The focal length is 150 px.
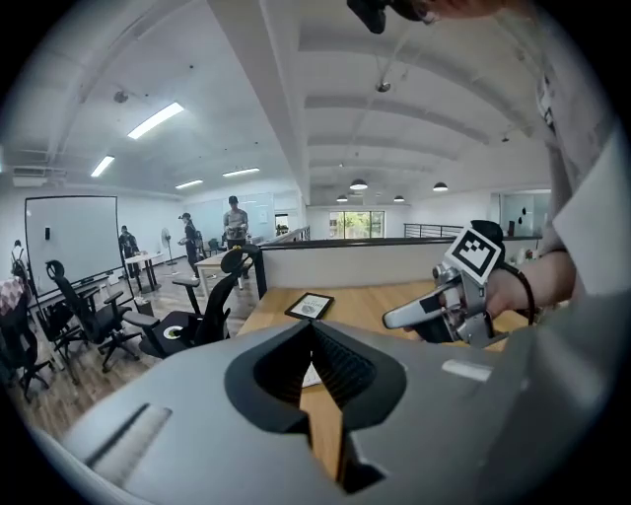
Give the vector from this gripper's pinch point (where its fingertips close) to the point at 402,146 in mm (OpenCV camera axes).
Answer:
(2968, -3632, 3774)

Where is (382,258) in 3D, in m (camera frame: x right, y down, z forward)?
(0.405, 0.033, 0.831)

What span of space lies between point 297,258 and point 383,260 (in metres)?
0.51

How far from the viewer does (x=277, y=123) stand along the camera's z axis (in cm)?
124.0

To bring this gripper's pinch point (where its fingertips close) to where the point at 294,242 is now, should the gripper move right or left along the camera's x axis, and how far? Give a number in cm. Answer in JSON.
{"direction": "left", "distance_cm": 12.7}

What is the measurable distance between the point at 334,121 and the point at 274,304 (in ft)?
14.31

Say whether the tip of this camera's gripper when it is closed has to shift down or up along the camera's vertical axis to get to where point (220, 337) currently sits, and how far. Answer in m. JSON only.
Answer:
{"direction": "down", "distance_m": 0.462}

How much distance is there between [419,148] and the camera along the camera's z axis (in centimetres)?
379.7

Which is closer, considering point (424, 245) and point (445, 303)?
point (445, 303)

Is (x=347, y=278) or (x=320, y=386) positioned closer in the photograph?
(x=320, y=386)

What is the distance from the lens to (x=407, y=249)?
818 mm

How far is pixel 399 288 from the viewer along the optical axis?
2.519 ft

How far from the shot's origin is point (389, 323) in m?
0.18

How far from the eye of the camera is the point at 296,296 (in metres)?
0.76

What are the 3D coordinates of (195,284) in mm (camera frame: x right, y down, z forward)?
(-1032, 274, 1087)

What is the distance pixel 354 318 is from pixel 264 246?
24.86 inches

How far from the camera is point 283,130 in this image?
1386 millimetres

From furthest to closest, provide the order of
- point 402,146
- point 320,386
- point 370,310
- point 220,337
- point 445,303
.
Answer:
point 402,146 > point 220,337 > point 370,310 > point 320,386 > point 445,303

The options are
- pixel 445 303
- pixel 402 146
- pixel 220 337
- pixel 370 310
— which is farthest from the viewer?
pixel 402 146

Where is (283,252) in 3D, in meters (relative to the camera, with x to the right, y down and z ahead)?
(-0.175, -0.002, 0.848)

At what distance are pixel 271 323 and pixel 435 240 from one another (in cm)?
107.1

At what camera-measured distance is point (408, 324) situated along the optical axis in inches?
6.66

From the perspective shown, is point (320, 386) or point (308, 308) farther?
point (308, 308)

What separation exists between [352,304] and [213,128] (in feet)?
16.00

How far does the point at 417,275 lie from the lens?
84.5cm

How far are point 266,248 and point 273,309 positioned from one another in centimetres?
36.6

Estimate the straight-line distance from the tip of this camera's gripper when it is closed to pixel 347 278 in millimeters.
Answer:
777
